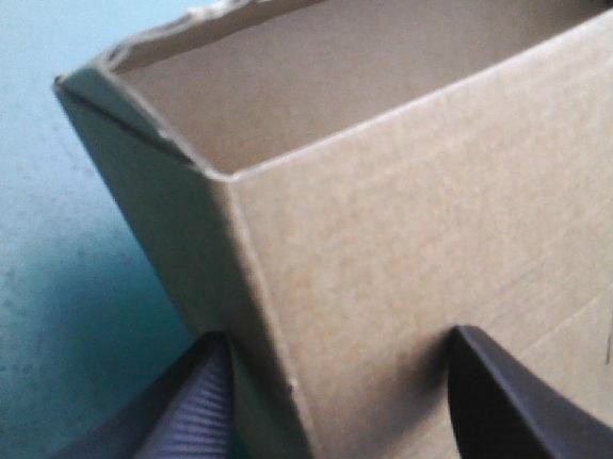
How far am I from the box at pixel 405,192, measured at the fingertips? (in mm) 47 mm away.
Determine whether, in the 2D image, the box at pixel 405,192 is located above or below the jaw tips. The box at pixel 405,192 appears above the jaw tips in the 2D image.
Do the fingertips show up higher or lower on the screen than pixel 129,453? The fingertips are higher in the frame.
